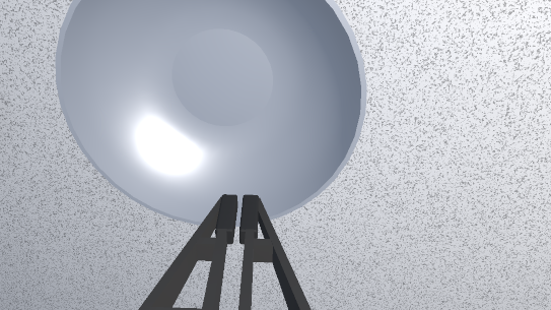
Question: What's the straight-line gap from fingertip to the bowl near [210, 76] (inches)? Number only.
Answer: 5.0

Question: Calculate the end-effector-frame translation, excluding approach, that aligns the gripper with pixel [126, 275]. Use inches. Number only. Positive means right and down.
Answer: [-5.2, 8.2]

Question: In a straight line, how far is pixel [82, 84] from the fingertips (inches)? Number only.
Answer: 5.5

Question: what's the forward distance to pixel [126, 275] from the fingertips along the tool axis
Use inches. Number only.
Answer: 5.2

